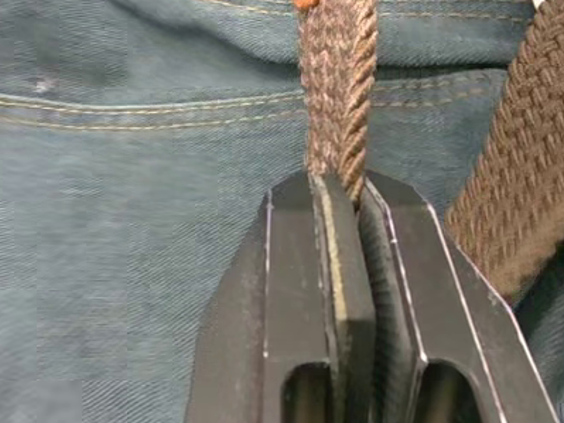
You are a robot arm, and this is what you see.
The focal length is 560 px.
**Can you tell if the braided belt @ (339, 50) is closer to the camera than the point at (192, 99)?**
yes

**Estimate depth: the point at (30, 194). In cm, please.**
Somewhere near 17.6 centimetres.

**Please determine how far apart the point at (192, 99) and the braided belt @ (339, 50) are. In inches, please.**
That's roughly 3.8 inches.

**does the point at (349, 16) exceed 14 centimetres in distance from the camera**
no

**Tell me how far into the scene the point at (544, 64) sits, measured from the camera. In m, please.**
I'd estimate 0.140 metres.

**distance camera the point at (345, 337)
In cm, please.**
Roughly 6.2 centimetres from the viewpoint.

